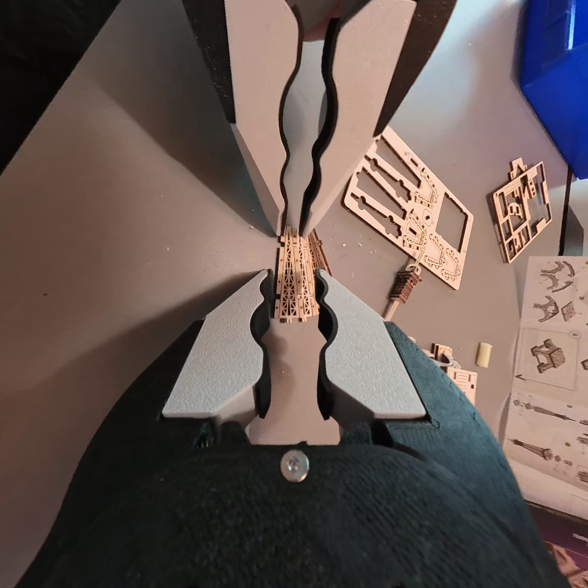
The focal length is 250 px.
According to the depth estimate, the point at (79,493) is 4.9 cm from the camera.
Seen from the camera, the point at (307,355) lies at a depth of 16.9 cm.
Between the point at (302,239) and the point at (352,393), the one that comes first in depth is the point at (352,393).
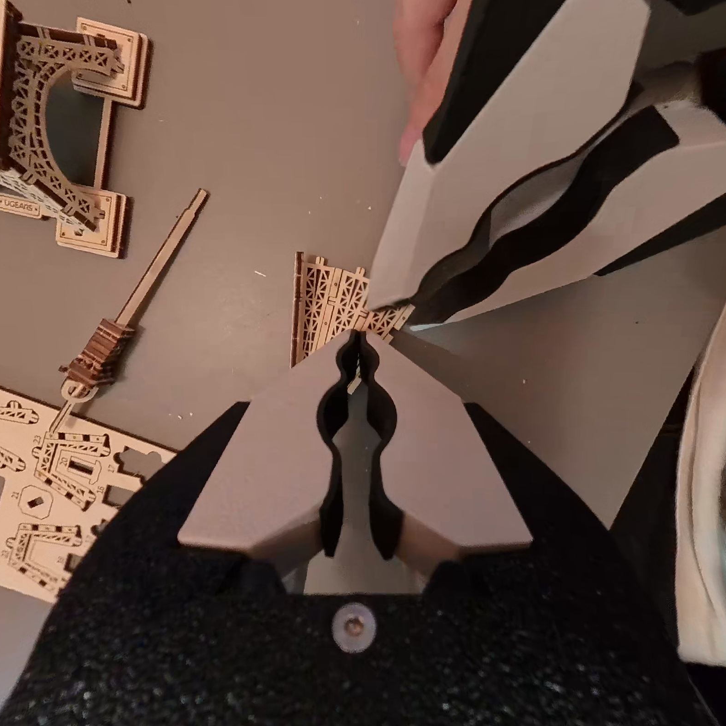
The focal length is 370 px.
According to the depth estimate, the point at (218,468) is 7.7 cm from the camera.
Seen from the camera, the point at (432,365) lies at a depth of 16.2 cm.
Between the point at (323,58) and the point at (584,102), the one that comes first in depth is the point at (584,102).
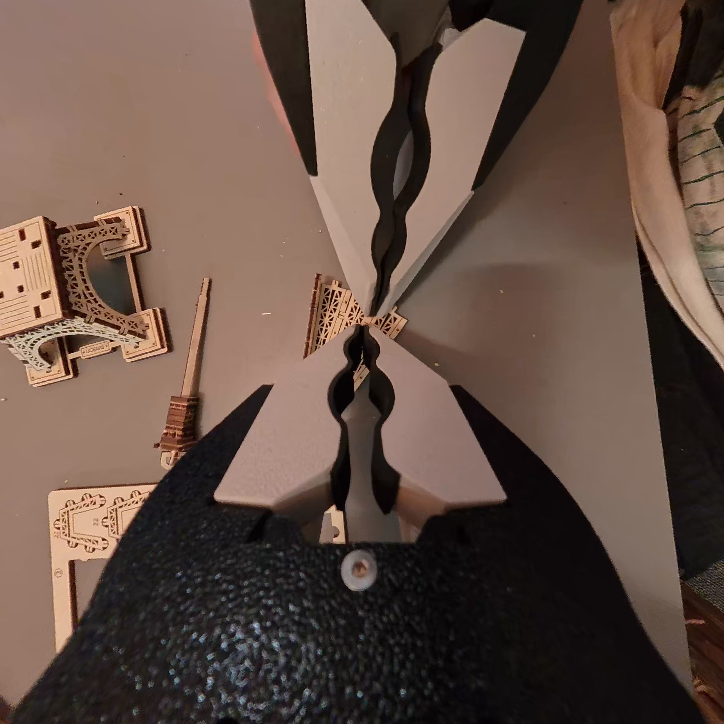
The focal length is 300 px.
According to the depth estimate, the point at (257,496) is 6.5 cm from the camera.
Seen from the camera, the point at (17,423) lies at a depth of 17.6 cm.
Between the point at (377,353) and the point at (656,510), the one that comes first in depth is the point at (377,353).
